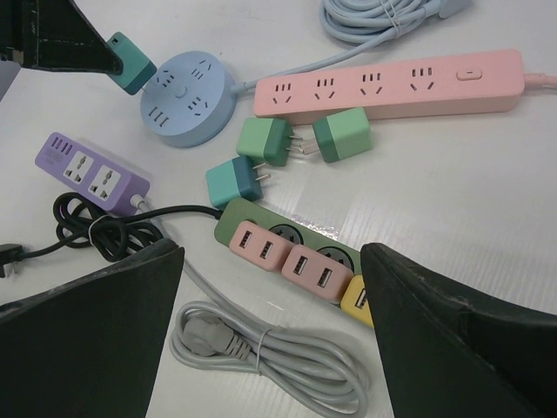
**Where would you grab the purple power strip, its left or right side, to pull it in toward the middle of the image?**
right

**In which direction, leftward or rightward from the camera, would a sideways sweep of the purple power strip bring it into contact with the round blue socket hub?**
rightward

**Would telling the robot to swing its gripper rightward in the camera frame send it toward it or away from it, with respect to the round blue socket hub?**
away from it

